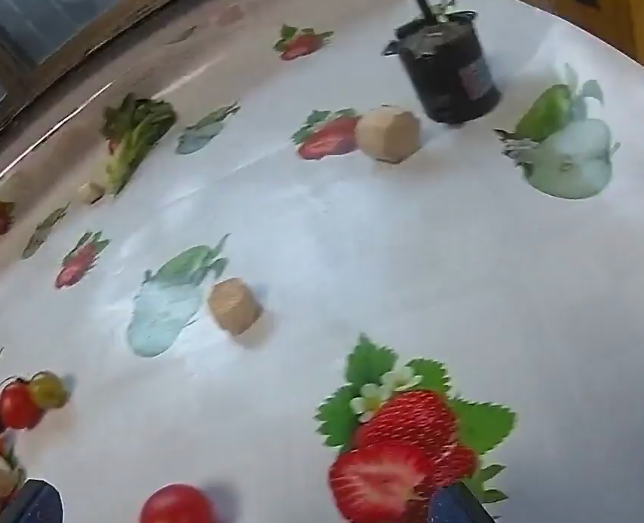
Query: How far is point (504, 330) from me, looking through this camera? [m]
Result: ~0.184 meters
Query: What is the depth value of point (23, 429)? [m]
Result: ~0.272 meters
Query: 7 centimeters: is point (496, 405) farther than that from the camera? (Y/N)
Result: Y
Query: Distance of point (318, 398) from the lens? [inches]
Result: ~7.8 inches
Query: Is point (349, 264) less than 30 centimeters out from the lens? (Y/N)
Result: Y
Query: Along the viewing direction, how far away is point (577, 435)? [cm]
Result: ~14.2 centimeters
